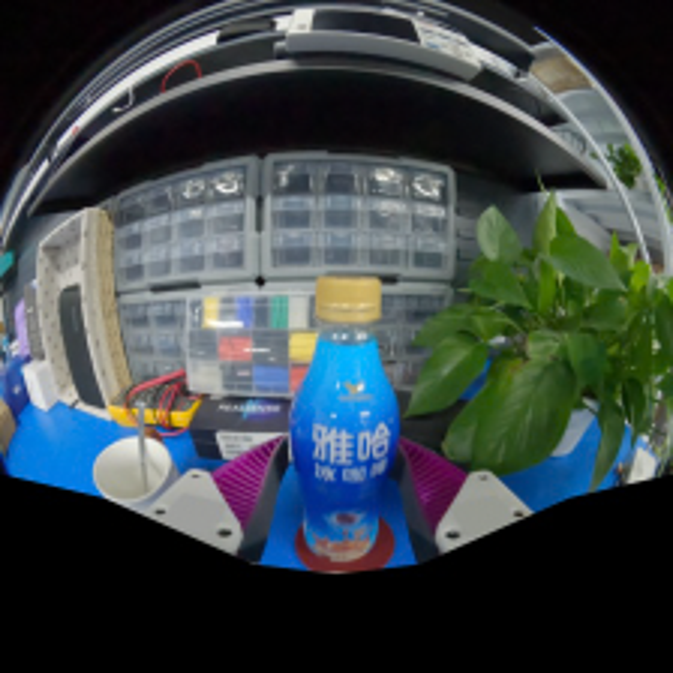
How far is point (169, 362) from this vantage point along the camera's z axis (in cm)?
36.7

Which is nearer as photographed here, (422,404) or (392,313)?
(422,404)

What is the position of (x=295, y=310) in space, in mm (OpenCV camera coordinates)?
(-52, -29, 317)

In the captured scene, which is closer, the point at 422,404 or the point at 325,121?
the point at 422,404

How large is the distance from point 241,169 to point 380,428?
0.360 metres

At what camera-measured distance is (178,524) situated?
5.3cm

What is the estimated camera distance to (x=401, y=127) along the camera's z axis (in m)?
0.296

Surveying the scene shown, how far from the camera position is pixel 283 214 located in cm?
32.0

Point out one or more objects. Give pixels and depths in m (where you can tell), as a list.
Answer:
- blue plastic bottle (350, 437): 0.104 m
- white cup (133, 467): 0.155 m
- leafy green plant (557, 331)
- blue tabletop (61, 452)

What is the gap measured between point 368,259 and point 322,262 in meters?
0.062

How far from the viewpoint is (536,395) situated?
13.7 centimetres

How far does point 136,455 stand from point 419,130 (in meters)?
0.542

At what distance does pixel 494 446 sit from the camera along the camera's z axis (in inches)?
5.83

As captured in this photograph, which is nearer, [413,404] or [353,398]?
[353,398]

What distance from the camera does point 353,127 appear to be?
0.309m

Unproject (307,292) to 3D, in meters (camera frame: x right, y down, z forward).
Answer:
(-0.037, -0.052, 0.318)

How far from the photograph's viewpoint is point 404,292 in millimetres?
361

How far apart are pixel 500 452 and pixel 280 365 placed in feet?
0.843
